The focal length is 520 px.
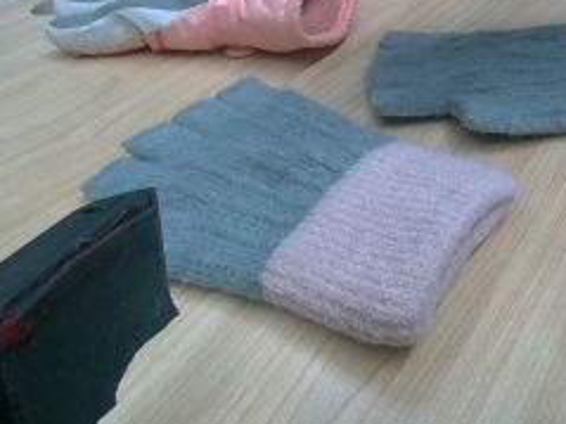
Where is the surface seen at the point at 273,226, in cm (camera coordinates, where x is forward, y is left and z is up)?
(17.7, 0.2, -0.5)

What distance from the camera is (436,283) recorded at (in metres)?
0.139

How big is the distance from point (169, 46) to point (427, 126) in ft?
0.568

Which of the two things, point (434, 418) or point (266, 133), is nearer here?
point (434, 418)

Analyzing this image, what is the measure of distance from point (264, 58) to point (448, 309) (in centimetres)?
20.4

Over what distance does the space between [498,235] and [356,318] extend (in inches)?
2.52

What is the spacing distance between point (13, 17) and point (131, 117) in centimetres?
23.2

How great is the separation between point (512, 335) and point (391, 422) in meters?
0.043

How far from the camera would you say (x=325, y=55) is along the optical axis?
294 mm

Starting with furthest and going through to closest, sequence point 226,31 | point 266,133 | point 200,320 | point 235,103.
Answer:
1. point 226,31
2. point 235,103
3. point 266,133
4. point 200,320

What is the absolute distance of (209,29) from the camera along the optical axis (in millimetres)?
298

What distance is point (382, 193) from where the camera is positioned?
0.549 ft

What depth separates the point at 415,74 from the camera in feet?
0.794

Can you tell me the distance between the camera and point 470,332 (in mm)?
144

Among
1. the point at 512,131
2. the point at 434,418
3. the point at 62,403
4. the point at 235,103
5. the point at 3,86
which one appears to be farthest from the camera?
the point at 3,86

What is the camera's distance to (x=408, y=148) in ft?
0.612

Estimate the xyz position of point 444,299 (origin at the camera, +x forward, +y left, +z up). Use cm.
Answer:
(15.4, -5.0, -2.7)

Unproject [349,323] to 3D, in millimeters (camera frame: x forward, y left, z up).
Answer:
(142, -19, -31)

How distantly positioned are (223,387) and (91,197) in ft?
0.378

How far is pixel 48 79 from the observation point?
33.2cm

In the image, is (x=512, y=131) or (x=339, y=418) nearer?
(x=339, y=418)

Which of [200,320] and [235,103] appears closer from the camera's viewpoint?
[200,320]

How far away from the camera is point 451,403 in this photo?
13.0cm
